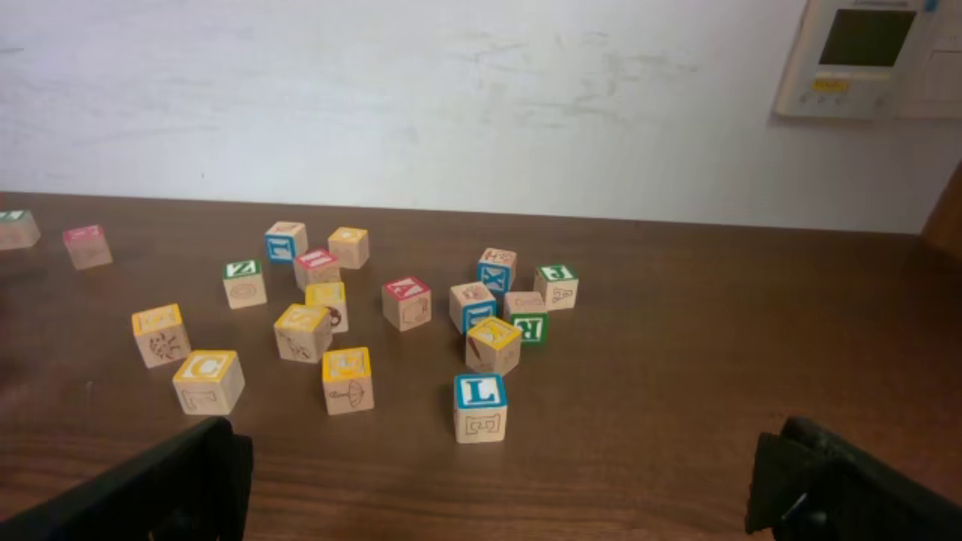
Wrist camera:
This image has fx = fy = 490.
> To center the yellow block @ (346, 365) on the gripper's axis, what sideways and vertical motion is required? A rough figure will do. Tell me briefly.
Shift 9 centimeters to the left and 12 centimeters down.
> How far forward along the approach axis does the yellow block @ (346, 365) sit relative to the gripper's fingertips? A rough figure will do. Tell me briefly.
20 centimeters ahead.
